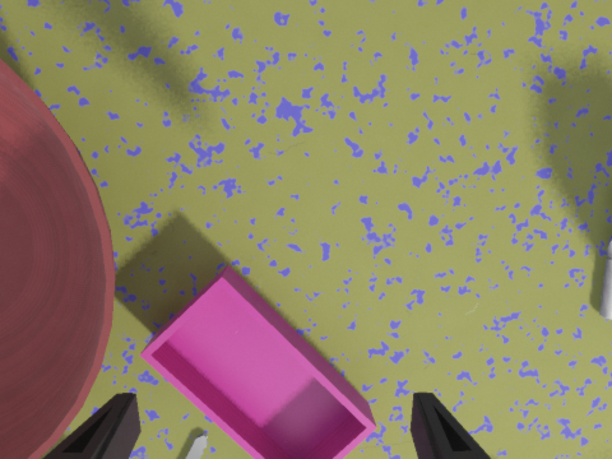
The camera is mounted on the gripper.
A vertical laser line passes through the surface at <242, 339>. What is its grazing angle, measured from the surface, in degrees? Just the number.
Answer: 90
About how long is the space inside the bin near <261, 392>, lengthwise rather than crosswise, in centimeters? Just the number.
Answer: 9.5
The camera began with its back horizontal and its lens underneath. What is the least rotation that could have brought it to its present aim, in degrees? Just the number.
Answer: 9
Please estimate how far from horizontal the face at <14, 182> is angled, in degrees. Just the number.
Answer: 12
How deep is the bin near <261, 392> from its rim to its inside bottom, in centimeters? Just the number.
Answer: 2.0
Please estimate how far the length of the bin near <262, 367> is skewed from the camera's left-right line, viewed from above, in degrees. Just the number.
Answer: 47
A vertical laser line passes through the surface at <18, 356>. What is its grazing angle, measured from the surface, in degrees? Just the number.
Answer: 54
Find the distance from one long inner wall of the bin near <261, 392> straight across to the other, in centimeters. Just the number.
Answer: 4.4
